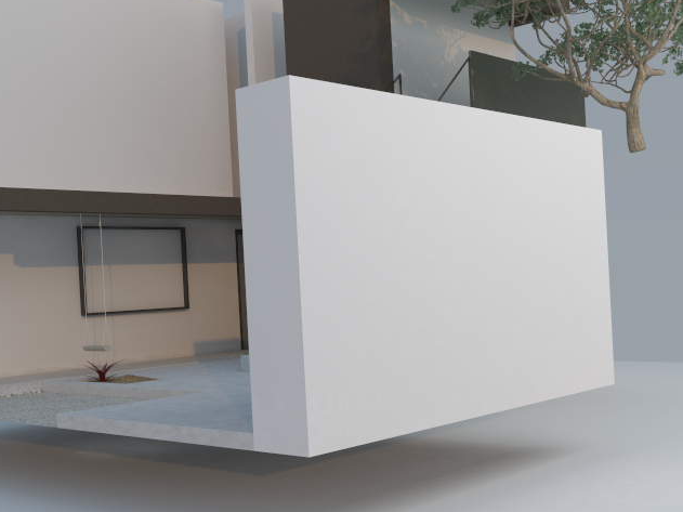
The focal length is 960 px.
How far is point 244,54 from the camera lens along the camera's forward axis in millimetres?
16632

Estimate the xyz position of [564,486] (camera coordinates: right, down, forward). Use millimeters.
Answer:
(1766, 1833, 7675)

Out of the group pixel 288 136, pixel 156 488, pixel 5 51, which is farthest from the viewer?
pixel 5 51

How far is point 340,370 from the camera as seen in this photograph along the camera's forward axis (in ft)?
20.1

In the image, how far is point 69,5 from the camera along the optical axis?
44.9 feet

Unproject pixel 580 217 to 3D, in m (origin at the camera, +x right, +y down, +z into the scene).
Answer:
(2.12, -0.34, 8.72)

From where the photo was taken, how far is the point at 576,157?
343 inches

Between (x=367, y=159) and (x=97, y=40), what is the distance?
28.9 feet

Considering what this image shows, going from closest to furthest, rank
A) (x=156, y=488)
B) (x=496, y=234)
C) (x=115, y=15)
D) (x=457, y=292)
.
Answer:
(x=457, y=292) → (x=496, y=234) → (x=156, y=488) → (x=115, y=15)

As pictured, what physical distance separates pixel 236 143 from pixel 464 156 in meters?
9.90

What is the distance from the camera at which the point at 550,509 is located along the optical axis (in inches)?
273

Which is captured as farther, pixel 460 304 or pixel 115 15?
pixel 115 15

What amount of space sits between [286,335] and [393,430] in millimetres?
1118

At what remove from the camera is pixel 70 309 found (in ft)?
43.8

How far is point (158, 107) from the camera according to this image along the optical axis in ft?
48.6

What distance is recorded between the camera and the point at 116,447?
10512mm

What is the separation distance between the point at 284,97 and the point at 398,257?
4.69 ft

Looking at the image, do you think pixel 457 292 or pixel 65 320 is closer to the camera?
pixel 457 292

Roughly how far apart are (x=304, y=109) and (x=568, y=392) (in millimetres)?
3845

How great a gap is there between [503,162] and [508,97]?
19.8 ft

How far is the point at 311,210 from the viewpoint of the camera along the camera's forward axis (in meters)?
6.00

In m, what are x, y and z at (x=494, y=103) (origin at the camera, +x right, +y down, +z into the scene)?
(2.06, -2.07, 13.27)

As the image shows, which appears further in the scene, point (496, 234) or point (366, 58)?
point (366, 58)
